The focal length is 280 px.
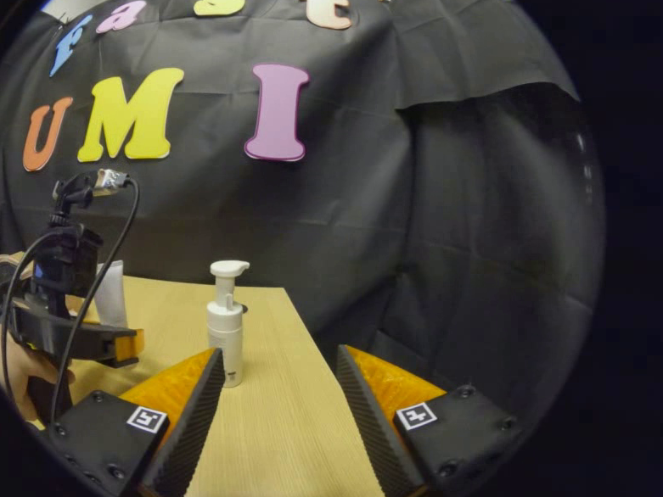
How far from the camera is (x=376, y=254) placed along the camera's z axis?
3.043ft

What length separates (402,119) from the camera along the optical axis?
2.841 feet

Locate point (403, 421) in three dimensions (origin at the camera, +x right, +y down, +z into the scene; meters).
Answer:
(0.027, 0.063, 0.072)

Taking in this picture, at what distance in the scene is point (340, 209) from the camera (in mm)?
861

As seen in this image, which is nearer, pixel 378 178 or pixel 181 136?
pixel 181 136

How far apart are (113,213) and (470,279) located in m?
1.039

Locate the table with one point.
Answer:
[272,328]

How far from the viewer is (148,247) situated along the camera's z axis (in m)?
0.694

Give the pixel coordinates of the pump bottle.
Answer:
[227,328]

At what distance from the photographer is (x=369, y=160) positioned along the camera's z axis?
861 millimetres

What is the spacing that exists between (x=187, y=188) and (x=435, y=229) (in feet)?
2.431

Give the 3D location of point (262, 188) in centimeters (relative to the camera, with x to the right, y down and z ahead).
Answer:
(-19.3, -19.8, 77.0)

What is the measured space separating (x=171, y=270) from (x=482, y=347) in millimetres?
934

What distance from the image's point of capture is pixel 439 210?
0.791 meters

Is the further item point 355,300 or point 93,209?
point 355,300

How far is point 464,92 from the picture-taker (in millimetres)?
607

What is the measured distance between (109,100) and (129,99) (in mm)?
76

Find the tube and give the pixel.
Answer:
(110, 294)

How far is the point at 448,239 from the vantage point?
0.763 meters
